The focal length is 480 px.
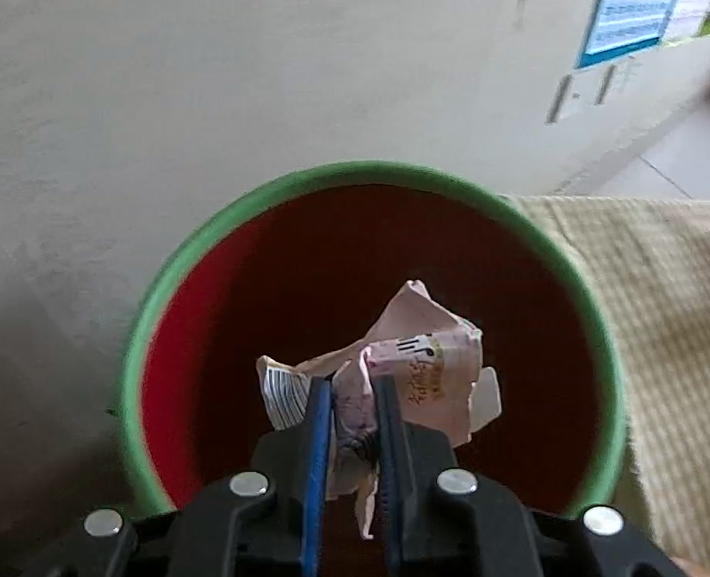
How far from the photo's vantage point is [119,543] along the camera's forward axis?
0.205 ft

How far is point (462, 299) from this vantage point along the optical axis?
29.4 centimetres

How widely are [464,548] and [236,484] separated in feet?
0.138

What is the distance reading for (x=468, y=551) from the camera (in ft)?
0.215

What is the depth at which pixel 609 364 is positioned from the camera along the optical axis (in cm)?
20.6

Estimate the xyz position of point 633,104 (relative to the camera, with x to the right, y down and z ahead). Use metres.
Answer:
(0.617, -0.404, 0.866)

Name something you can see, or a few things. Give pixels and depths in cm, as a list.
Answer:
- crumpled pink wrapper (421,363): 12.9 cm
- round bin (604,360): 20.9 cm

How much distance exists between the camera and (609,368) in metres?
0.205

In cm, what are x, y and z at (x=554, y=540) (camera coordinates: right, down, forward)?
(3.5, 4.5, 7.0)

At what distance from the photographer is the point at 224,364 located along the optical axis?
304 mm

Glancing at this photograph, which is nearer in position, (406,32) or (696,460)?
(696,460)

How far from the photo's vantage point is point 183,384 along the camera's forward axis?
0.256 metres

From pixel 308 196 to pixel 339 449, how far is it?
0.173 metres

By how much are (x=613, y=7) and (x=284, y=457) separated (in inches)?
29.36

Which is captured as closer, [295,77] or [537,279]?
[537,279]

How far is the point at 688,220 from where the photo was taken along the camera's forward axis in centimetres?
32.5

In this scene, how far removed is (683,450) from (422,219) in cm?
20.8

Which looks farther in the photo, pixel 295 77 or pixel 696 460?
pixel 295 77
